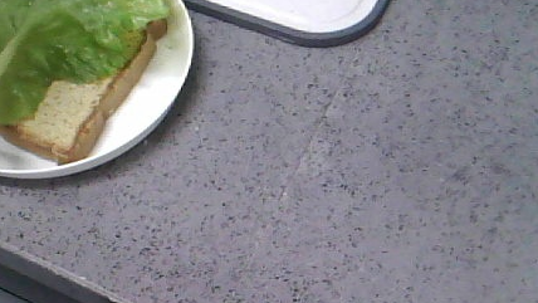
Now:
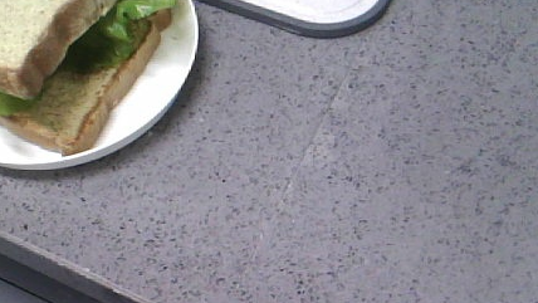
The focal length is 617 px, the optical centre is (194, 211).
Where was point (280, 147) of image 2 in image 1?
[276, 156]
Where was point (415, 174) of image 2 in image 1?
[409, 181]
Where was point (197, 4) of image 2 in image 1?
[193, 14]
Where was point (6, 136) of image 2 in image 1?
[3, 145]
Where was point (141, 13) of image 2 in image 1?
[136, 24]
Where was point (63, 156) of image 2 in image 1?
[59, 165]
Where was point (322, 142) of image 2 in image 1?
[317, 150]
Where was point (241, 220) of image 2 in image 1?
[237, 228]
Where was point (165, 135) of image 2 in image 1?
[161, 144]
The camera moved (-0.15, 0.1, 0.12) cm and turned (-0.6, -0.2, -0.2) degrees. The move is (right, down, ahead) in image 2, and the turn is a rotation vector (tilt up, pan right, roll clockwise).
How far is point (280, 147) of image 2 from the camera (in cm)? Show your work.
Same point in image 1: (276, 156)
Lens distortion: small
Corrected for the turn = (276, 156) rotated by (0.6, 0.2, 0.2) degrees = (278, 150)
Shift in y = 150 - 147 = 3 px, too small to triangulate
Estimated depth ≈ 35.8 cm
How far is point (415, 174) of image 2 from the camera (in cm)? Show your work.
Same point in image 1: (409, 181)
Lens distortion: small
Corrected for the turn = (409, 181) rotated by (0.6, 0.2, 0.2) degrees = (412, 175)
Shift in x = 412 - 415 = -3 px, too small to triangulate
Estimated depth ≈ 34.5 cm
